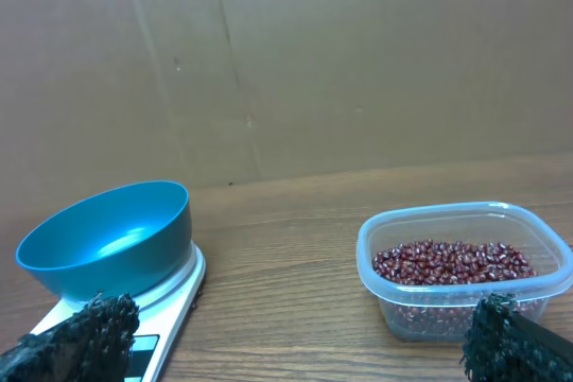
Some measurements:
Which direction, left or right, aligns the end effector with the blue bowl @ (100, 244)?
left
Say whether the arm needs to shift left or right to align with the white scale @ (166, 301).
left
How far to go forward till I'm level with the white scale @ (166, 301) in inches? Leave out the unit.
7.7
